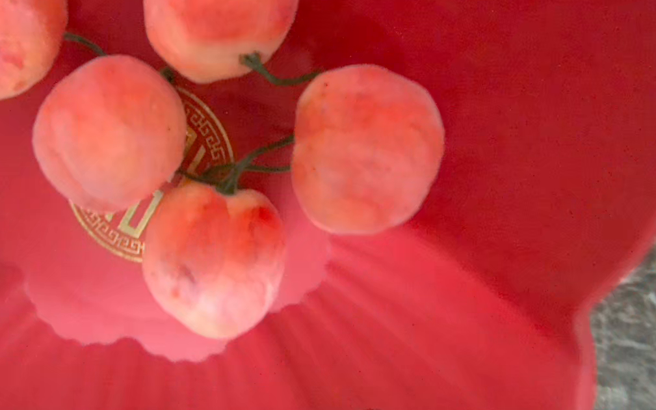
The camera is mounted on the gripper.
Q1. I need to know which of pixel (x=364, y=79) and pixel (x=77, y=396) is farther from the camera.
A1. Pixel (x=77, y=396), it's more distant.

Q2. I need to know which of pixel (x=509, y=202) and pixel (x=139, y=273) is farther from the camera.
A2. Pixel (x=139, y=273), it's more distant.

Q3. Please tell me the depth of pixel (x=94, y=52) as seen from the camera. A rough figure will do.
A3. Approximately 125 mm.

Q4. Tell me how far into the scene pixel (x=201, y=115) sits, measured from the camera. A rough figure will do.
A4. It's roughly 137 mm from the lens.

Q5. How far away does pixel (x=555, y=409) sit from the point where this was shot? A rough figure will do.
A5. Around 123 mm.

